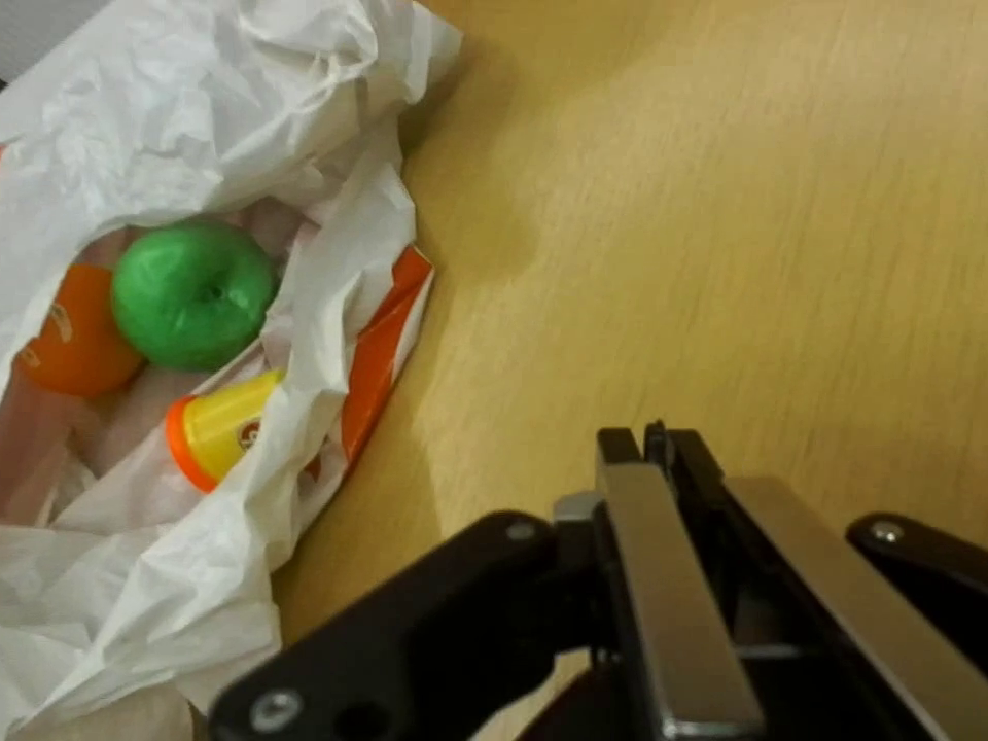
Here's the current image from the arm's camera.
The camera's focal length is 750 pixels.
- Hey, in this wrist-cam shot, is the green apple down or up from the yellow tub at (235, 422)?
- Up.
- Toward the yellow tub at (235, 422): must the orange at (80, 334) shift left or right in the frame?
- Right.
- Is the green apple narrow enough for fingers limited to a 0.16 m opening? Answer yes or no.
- Yes.
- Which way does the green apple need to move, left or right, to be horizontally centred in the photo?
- Right.
